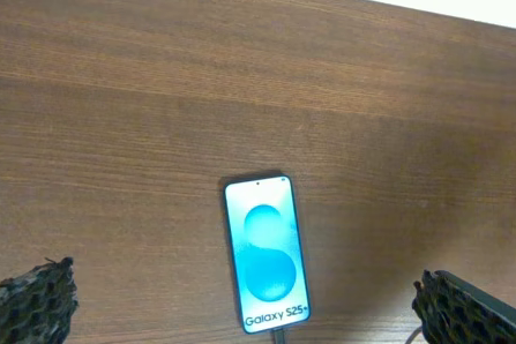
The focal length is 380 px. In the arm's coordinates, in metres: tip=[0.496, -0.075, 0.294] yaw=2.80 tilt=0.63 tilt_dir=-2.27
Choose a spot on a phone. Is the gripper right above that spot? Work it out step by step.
Phone: pixel (259, 199)
Spot straight below the gripper: (178, 225)
Gap right in the picture ≈ 0.083 m
Gap up in the picture ≈ 0.027 m
Picture right, in the arm's axes = (cos(yaw), sin(yaw)) = (cos(2.80), sin(2.80)) = (-0.942, 0.335)
Picture up, in the arm's axes = (-sin(yaw), cos(yaw)) = (-0.335, -0.942)
Move = gap right × picture right + gap up × picture up = 0.083 × (-0.942, 0.335) + 0.027 × (-0.335, -0.942) = (-0.087, 0.002) m
Target = tip + move = (0.496, -0.075) + (-0.087, 0.002) = (0.409, -0.073) m
Length of the move = √((-0.087)² + 0.002²) = 0.087 m
Lined up (within 0.02 m)? 0.087 ≥ 0.02, so no
